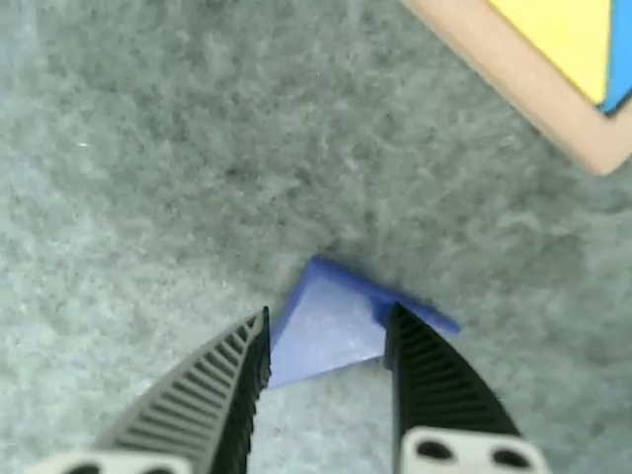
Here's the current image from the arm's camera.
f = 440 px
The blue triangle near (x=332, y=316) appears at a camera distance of 4.8 inches.
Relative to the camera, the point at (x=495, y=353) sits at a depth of 5.3 inches.
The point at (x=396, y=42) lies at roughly 4.1 inches from the camera.
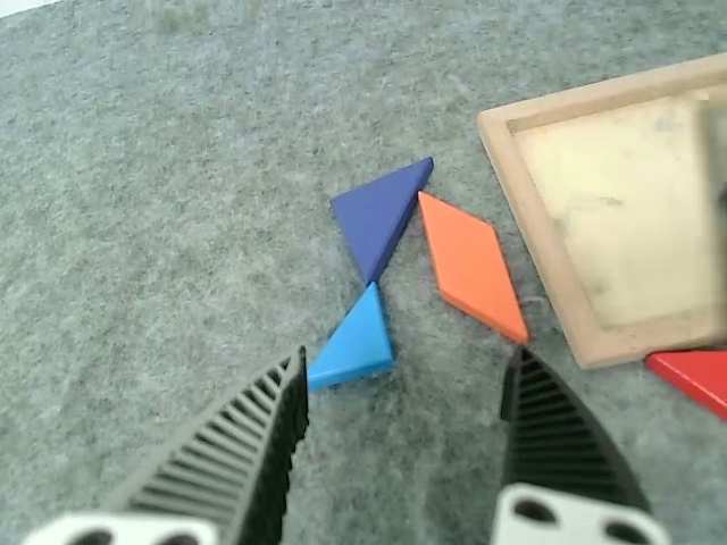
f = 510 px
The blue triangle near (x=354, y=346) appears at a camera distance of 7.1 inches.
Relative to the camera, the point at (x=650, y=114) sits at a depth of 8.6 inches.
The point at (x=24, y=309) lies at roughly 8.8 inches from the camera.
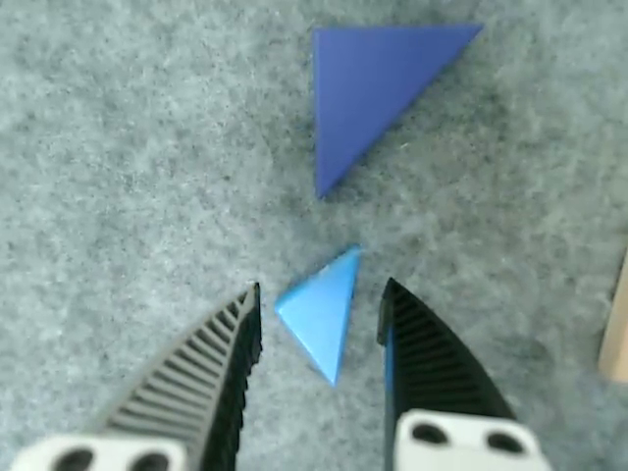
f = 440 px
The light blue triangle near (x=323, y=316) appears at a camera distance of 5.7 inches.
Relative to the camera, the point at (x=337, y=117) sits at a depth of 5.2 inches.
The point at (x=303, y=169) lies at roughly 5.7 inches from the camera.
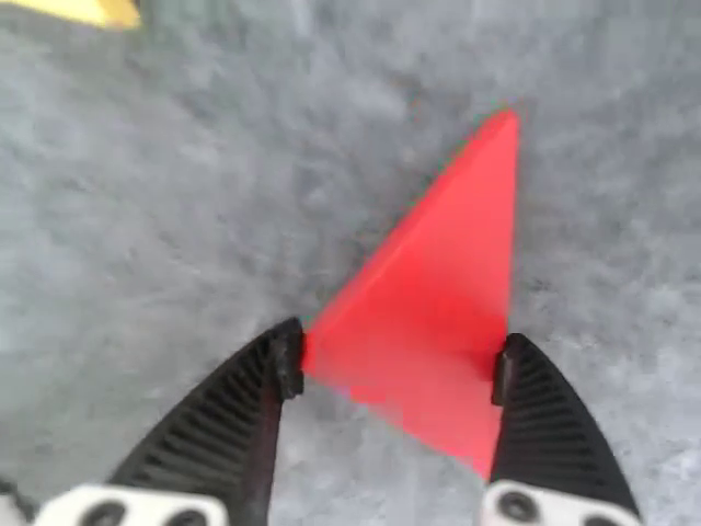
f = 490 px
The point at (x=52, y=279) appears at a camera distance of 4.8 inches.
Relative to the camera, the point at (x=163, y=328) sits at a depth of 5.0 inches.
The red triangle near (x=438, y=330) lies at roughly 4.6 inches from the camera.
